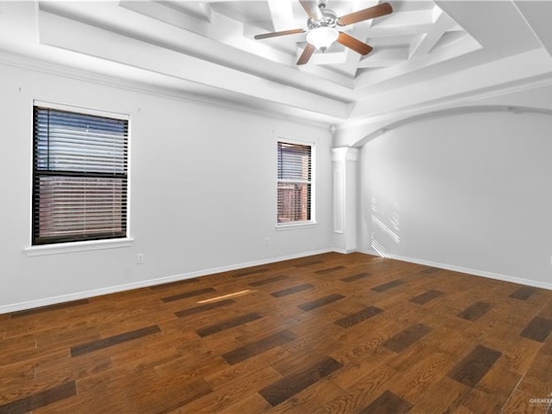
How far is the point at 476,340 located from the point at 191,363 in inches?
89.4

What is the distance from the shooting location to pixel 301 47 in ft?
12.2

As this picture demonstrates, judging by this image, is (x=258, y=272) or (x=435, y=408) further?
(x=258, y=272)

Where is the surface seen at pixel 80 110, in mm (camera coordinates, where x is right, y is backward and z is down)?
(-2244, -3452, -1108)

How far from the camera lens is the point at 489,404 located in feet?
5.72

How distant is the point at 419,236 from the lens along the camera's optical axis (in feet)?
17.0

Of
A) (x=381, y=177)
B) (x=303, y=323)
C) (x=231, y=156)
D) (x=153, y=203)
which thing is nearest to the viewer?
(x=303, y=323)

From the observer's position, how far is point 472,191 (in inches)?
178

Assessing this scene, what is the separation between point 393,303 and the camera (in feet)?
10.9

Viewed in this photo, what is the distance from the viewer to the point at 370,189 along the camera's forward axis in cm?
590

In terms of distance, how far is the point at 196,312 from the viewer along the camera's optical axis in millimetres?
3071

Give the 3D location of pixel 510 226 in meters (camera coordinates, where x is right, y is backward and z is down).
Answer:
(3.23, -4.19, 0.27)

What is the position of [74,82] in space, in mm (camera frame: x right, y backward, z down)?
(-2260, -3376, -1400)

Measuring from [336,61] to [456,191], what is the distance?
2715 mm

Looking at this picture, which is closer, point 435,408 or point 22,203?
point 435,408

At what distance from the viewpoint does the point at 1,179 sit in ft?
9.88

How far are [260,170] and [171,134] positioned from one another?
158 centimetres

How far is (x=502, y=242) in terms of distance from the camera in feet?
14.0

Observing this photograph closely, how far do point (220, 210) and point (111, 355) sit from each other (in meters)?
2.59

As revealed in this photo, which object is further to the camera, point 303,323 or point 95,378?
point 303,323

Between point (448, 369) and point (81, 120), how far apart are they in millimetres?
4293

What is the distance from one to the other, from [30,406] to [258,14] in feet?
11.9

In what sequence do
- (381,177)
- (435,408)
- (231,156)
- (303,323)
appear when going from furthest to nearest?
(381,177) > (231,156) > (303,323) > (435,408)
